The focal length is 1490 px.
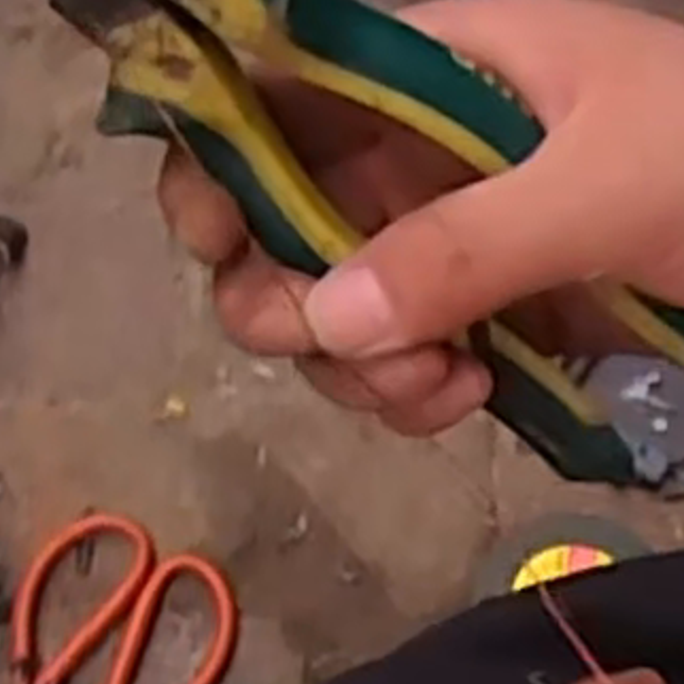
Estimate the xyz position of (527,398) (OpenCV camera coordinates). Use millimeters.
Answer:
(36, 11, 287)

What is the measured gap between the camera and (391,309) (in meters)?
0.247

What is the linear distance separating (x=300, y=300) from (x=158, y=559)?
20.86 inches

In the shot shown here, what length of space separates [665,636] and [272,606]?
369 mm

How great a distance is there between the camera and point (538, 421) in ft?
0.948

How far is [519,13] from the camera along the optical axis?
266mm

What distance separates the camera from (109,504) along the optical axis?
76.7cm

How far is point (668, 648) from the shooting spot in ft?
1.395

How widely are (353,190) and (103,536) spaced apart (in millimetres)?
505

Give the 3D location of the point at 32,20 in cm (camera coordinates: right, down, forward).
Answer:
(-18.8, -19.5, 89.9)

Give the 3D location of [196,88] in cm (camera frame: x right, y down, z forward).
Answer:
(-2.5, -4.3, 25.4)

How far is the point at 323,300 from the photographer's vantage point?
0.822 feet

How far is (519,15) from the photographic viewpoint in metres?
0.266

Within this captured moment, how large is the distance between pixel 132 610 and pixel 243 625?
5.6cm

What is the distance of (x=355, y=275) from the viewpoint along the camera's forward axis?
9.86 inches

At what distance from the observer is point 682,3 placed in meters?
0.921
